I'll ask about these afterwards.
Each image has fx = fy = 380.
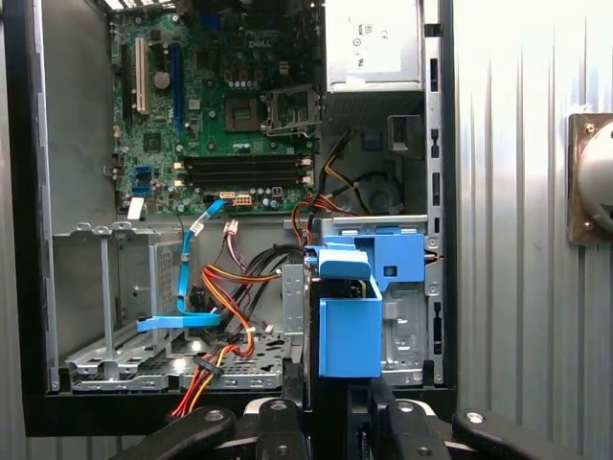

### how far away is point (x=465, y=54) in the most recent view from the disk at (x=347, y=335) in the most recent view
47.2cm

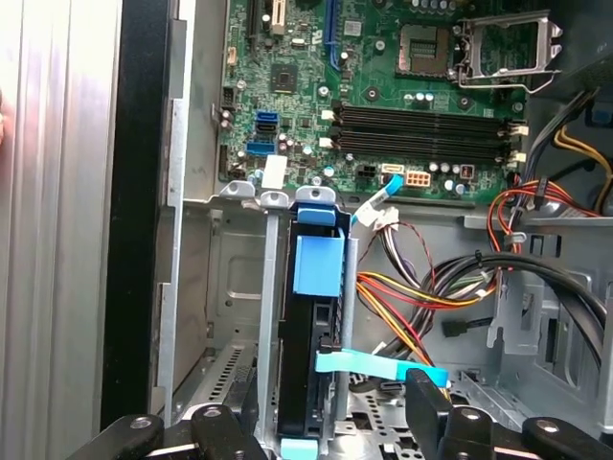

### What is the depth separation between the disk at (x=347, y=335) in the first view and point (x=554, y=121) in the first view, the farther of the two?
35.0cm

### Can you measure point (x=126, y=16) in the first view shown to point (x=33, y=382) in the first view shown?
40.5cm

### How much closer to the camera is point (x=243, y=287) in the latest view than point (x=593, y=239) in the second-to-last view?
14.3cm

